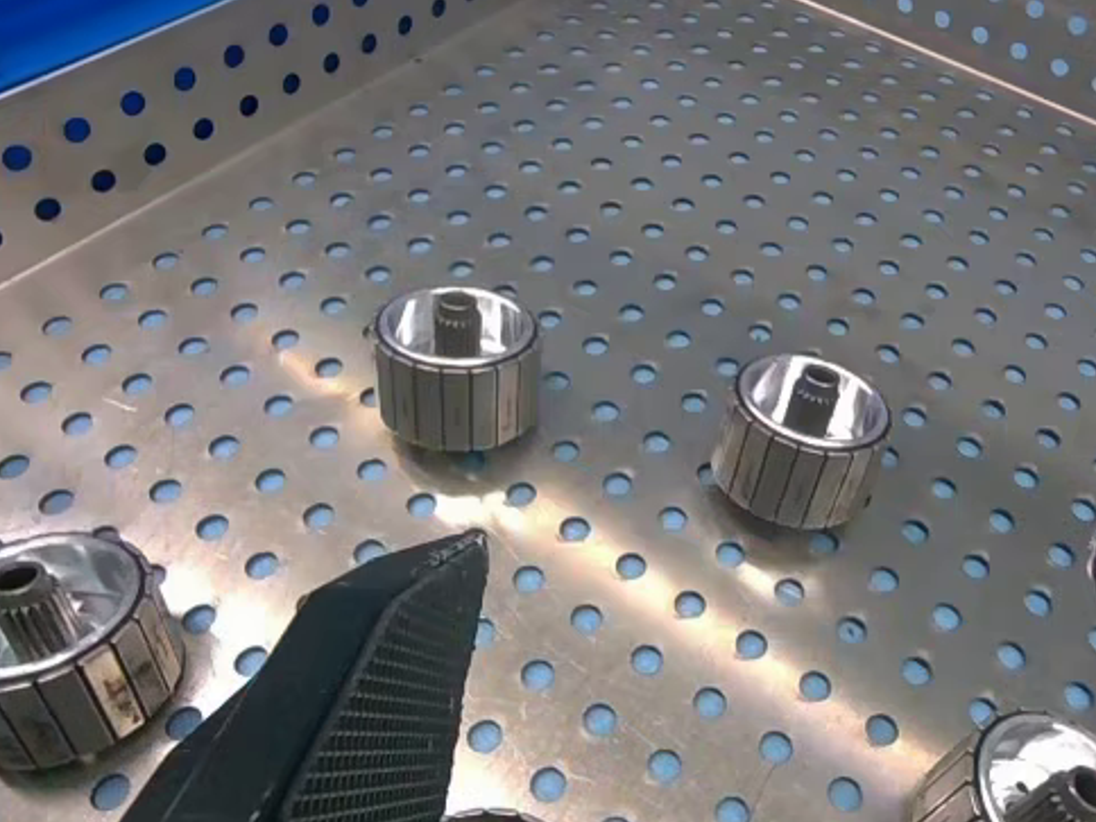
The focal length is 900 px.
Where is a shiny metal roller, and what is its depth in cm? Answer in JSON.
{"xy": [78, 641], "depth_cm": 15.0}
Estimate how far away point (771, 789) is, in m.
0.176
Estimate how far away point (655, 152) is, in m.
0.306
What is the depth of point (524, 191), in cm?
28.5
